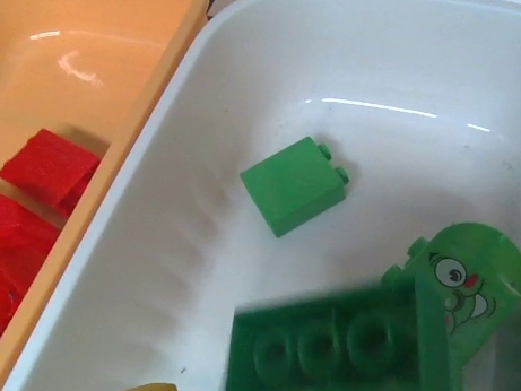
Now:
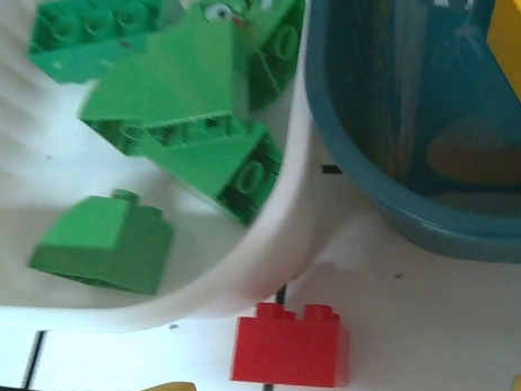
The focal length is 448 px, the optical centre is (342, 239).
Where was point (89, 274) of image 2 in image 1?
out of view
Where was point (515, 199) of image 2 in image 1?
out of view
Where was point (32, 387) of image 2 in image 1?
out of view
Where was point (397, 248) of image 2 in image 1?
out of view
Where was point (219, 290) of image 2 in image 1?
out of view
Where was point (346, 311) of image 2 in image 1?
out of view
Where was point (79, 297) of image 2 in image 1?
out of view
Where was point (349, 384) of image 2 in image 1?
out of view
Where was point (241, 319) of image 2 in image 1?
out of view
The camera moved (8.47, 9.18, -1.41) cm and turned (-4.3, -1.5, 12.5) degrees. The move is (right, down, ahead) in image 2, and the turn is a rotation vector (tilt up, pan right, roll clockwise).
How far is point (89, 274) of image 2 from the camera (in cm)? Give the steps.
In image 1: out of view, so can't triangulate
Estimated depth ≈ 14.9 cm
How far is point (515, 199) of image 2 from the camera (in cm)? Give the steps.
In image 1: out of view, so can't triangulate
Estimated depth ≈ 16.3 cm
